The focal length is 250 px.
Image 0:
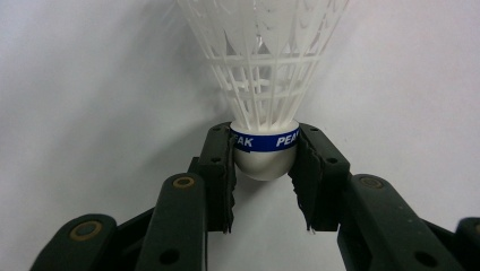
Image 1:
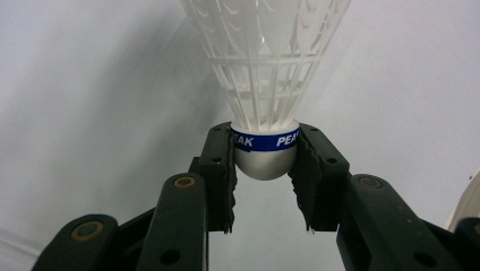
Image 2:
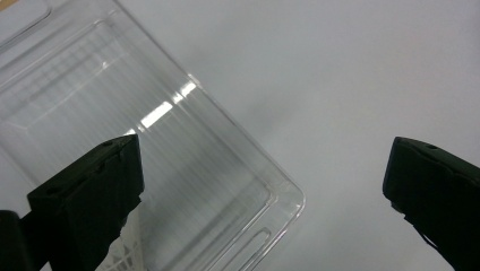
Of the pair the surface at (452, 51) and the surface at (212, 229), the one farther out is the surface at (452, 51).
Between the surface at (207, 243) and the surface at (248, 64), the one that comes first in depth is the surface at (207, 243).
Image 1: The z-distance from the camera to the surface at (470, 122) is 17.1 centimetres.
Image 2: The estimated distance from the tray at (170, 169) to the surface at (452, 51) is 34.5 centimetres.
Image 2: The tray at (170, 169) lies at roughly 22.8 centimetres from the camera.
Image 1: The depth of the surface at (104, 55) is 13.6 centimetres.
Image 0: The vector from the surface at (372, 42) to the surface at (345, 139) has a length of 4.8 centimetres.
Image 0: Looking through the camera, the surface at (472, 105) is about 12.7 centimetres away.
